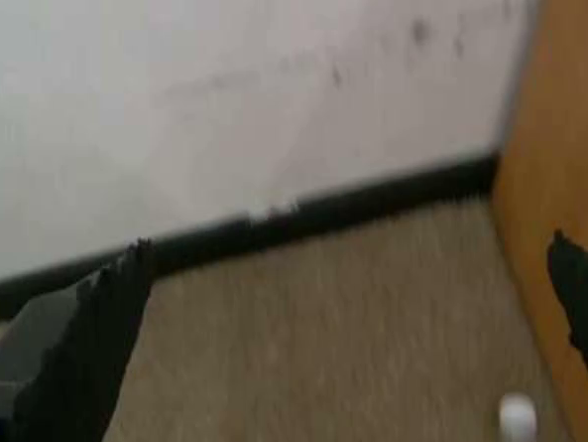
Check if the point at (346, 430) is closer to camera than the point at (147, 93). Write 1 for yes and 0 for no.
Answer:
0
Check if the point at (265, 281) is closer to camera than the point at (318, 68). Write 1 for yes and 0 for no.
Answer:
0
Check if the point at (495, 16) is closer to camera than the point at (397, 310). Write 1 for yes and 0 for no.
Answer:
1
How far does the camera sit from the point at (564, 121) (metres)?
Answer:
0.374
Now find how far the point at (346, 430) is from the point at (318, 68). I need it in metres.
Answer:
0.274
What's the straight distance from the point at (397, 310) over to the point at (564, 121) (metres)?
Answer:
0.236
